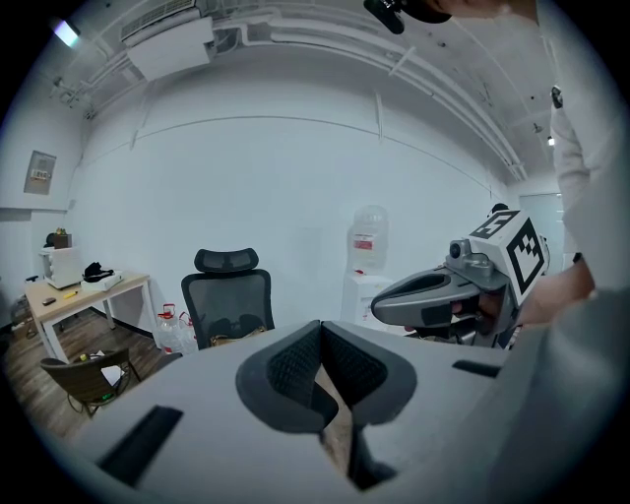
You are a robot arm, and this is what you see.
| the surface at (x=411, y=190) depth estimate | 49.0 inches. |
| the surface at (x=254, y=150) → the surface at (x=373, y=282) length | 51.6 inches. |
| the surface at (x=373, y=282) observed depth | 37.0 inches. |
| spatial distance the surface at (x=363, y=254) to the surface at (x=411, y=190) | 35.4 inches. |
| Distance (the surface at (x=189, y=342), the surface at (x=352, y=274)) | 51.0 inches. |
